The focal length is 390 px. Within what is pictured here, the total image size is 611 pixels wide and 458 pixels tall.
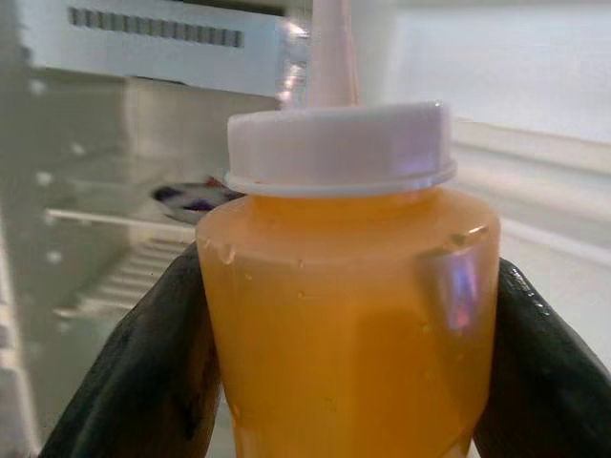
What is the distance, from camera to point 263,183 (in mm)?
65

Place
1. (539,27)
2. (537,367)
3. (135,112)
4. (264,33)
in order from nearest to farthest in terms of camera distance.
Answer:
1. (537,367)
2. (539,27)
3. (264,33)
4. (135,112)

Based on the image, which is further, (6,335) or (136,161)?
(136,161)

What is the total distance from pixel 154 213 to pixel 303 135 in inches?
22.03

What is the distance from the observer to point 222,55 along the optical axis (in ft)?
1.551

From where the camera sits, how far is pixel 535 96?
0.253m

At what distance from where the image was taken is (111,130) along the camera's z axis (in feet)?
2.133

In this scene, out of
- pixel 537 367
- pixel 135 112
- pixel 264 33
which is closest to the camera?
pixel 537 367

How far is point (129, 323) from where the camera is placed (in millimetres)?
62

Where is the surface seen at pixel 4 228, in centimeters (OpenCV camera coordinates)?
(-36.3, 0.5, 46.2)

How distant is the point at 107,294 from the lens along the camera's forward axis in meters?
0.628

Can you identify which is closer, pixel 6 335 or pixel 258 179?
pixel 258 179

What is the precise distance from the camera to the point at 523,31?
0.840ft

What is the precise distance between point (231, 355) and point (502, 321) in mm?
47

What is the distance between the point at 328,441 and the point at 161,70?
1.689 ft

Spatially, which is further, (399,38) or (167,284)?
(399,38)

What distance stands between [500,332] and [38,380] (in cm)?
67.0

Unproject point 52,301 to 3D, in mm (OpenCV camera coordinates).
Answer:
(-365, 111, 553)

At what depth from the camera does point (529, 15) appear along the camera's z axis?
0.831 feet

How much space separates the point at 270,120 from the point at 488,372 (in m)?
0.057

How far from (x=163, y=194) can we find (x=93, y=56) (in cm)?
20.0

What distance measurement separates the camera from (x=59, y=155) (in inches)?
20.99

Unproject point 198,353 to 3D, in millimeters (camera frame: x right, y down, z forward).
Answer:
(-18, 21, 63)
